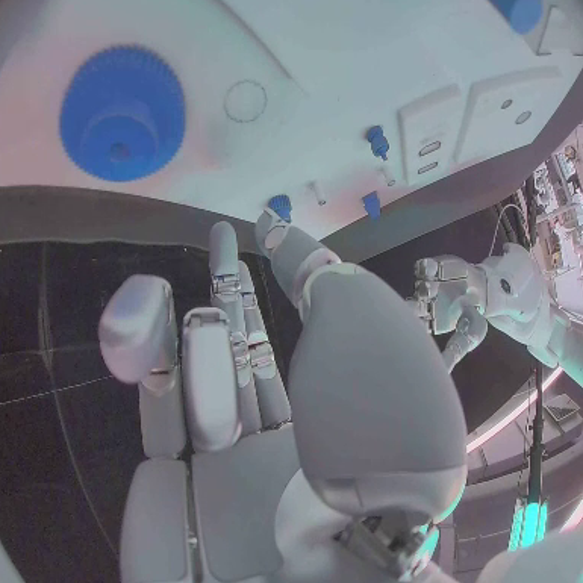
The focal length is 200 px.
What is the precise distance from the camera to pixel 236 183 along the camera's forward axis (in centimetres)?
15.3

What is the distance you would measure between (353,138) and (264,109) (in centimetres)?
7.7

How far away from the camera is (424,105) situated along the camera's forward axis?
107mm

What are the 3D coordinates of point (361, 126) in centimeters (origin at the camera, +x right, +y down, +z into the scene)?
(5.1, -10.0, 13.0)

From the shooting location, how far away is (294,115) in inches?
4.33

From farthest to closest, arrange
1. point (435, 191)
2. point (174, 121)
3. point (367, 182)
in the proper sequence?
point (435, 191) → point (367, 182) → point (174, 121)

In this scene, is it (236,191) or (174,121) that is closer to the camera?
(174,121)

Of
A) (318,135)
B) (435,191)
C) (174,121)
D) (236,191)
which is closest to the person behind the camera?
(174,121)

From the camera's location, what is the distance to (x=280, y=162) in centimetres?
14.7

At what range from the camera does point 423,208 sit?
0.334m

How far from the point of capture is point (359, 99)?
4.16 inches

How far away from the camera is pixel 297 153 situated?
0.471 ft

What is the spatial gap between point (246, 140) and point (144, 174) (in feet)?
0.208

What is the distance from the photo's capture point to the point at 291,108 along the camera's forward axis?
4.10 inches

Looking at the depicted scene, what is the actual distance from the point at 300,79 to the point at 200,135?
0.061 m

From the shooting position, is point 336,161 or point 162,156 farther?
point 336,161

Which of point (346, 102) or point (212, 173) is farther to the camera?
point (212, 173)

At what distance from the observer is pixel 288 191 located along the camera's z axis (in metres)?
0.188

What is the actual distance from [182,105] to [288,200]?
0.128 metres

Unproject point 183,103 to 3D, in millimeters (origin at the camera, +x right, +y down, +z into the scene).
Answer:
(-53, -75, 78)

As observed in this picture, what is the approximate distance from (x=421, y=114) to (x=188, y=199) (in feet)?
0.617

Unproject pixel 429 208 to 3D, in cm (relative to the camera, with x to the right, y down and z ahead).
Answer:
(27.3, -13.7, 33.9)

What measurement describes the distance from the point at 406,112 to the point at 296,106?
84mm
